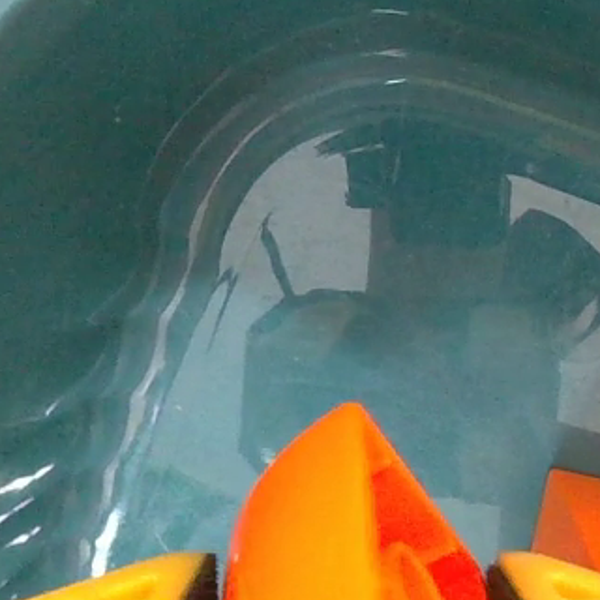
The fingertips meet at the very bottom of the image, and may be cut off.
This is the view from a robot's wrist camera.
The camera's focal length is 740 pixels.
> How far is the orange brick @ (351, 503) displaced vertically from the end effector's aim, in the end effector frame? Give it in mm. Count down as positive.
-18
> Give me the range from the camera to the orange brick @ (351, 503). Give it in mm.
81
